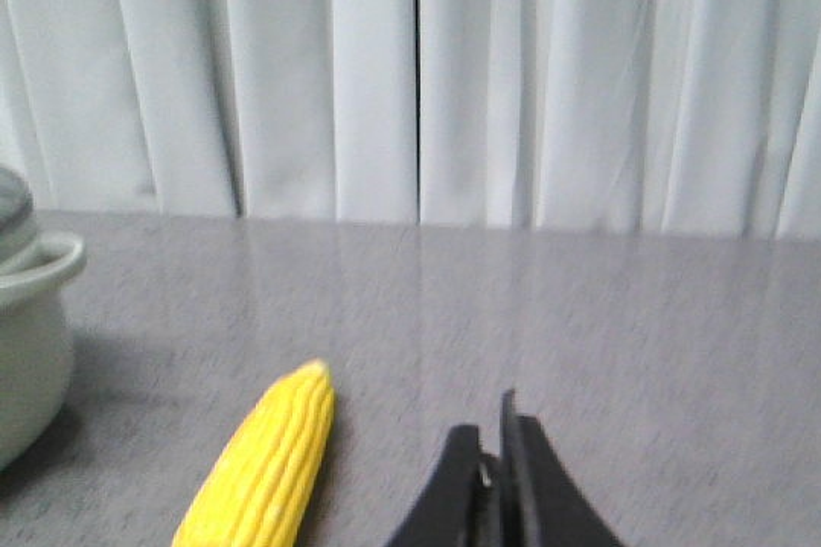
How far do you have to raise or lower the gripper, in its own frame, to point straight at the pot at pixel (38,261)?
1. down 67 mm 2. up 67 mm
1
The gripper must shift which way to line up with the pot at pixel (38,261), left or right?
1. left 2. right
1
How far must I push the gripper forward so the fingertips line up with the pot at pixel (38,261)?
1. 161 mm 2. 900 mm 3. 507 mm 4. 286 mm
4
